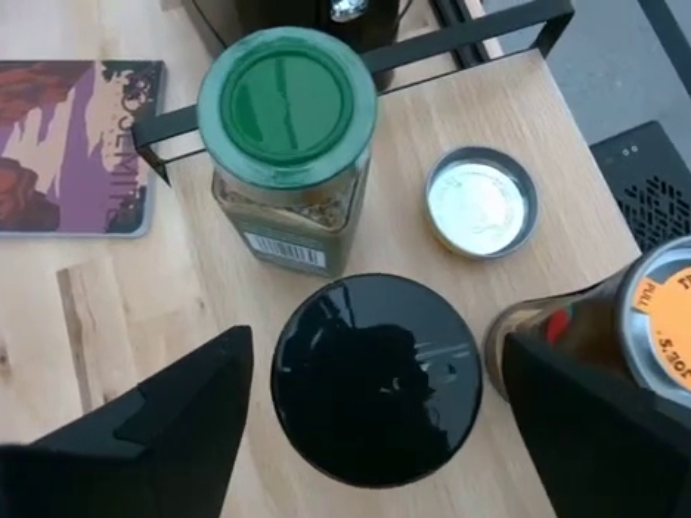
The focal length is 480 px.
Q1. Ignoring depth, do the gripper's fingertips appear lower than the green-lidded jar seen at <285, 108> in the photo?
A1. Yes.

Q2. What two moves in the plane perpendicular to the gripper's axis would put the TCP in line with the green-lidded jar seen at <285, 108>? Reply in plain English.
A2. The in-plane displacement from the gripper axis to the green-lidded jar seen at <285, 108> amounts to 2.3 cm to the left and 5.2 cm up.

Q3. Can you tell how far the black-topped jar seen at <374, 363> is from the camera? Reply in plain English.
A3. The camera's distance to the black-topped jar seen at <374, 363> comes out to 10.1 cm.

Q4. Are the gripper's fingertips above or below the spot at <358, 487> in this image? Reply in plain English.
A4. The gripper's fingertips appear above the spot at <358, 487> in the image.

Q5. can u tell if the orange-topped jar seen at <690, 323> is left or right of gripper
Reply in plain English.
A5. Relative to the gripper, the orange-topped jar seen at <690, 323> is on the right.

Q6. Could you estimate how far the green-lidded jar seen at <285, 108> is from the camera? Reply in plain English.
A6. Measured from the camera, the green-lidded jar seen at <285, 108> is 11.7 cm away.

